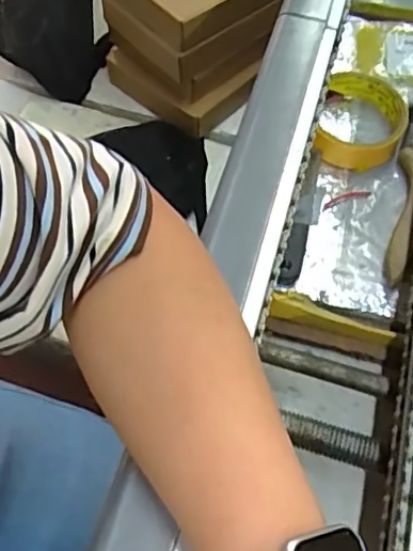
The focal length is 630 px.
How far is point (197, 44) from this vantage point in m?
0.63

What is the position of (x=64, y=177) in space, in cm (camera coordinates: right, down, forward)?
(-6.7, -4.6, 29.0)

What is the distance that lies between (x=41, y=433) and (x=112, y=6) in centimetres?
44.8

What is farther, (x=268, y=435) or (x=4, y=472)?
(x=4, y=472)

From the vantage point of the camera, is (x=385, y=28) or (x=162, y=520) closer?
(x=162, y=520)

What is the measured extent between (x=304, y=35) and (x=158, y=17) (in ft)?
0.68

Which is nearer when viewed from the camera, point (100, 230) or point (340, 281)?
point (100, 230)

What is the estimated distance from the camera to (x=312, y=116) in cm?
45.0

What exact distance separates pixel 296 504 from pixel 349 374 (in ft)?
0.61

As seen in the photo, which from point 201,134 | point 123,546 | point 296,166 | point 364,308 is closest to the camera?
point 123,546

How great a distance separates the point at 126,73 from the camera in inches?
28.52

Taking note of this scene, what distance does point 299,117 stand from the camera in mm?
436

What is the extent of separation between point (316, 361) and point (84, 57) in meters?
0.53

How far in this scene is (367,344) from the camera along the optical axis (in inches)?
18.62

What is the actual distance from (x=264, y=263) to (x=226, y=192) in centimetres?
5.4

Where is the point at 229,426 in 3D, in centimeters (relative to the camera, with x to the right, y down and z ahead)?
(1.0, 6.3, 28.0)

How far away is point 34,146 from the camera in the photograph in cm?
27.6

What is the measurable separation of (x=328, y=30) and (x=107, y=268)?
0.983 feet

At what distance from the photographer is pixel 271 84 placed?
17.67 inches

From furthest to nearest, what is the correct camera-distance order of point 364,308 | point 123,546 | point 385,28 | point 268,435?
point 385,28 > point 364,308 > point 123,546 > point 268,435

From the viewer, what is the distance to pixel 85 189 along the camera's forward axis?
304 millimetres

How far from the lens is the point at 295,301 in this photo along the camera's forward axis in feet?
1.51

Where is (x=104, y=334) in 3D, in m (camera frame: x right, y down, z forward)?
(-0.050, 0.028, 0.310)
